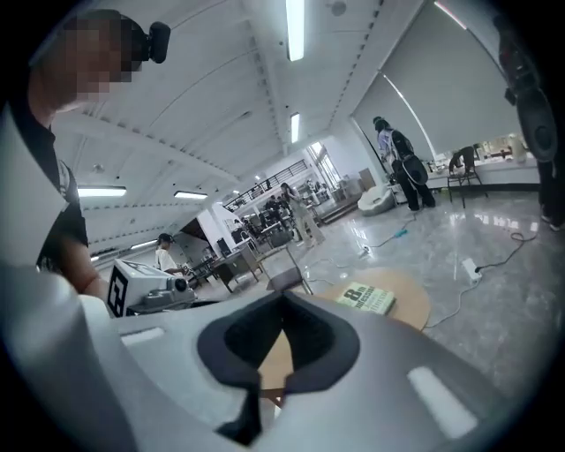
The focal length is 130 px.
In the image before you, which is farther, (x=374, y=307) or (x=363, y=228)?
(x=363, y=228)

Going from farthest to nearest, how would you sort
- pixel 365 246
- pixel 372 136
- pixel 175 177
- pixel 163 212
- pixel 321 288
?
pixel 163 212 > pixel 372 136 > pixel 175 177 > pixel 365 246 > pixel 321 288

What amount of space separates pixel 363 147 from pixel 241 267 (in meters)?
4.395

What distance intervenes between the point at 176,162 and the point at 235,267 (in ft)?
8.050

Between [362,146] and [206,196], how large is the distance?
184.40 inches

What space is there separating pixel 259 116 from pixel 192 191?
8.881 ft

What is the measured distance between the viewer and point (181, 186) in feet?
9.267

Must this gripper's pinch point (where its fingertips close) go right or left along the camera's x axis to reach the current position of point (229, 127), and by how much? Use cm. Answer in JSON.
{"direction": "left", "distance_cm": 96.5}

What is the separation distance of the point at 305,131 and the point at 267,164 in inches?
61.98

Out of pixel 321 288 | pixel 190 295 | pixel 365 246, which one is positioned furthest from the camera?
pixel 365 246

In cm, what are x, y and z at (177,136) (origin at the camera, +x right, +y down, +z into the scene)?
(-165.2, -138.1, 153.1)

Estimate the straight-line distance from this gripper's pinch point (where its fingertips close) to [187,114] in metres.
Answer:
2.401

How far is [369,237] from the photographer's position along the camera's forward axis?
1.948m

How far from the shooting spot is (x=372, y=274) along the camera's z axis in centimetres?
62.6

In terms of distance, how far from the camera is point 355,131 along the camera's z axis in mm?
3007

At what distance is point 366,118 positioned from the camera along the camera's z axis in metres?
2.514

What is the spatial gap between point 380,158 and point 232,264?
180.51 inches

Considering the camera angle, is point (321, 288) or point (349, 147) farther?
point (349, 147)

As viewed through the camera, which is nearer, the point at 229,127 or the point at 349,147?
the point at 229,127

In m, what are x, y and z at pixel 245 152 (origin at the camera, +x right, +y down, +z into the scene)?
(-0.949, -1.867, 3.136)

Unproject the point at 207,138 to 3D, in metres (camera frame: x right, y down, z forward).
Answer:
(-1.365, -1.562, 1.972)

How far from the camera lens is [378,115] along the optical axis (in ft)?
6.991

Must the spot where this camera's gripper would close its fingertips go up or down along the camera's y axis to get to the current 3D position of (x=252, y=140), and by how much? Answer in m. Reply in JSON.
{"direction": "up", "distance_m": 2.041}

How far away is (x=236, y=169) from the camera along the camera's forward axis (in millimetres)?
3667

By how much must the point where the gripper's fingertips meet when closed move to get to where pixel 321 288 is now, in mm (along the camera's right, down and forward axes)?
(481, 720, 1385)

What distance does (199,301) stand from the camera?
151 millimetres

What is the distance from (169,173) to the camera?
2.143 meters
